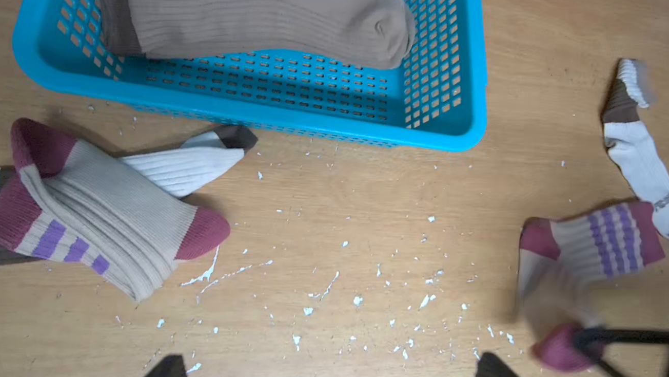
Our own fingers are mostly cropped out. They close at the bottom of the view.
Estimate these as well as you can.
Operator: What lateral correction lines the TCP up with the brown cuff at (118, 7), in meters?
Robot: Left by 0.162 meters.
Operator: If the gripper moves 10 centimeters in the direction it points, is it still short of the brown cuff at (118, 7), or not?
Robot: Yes.
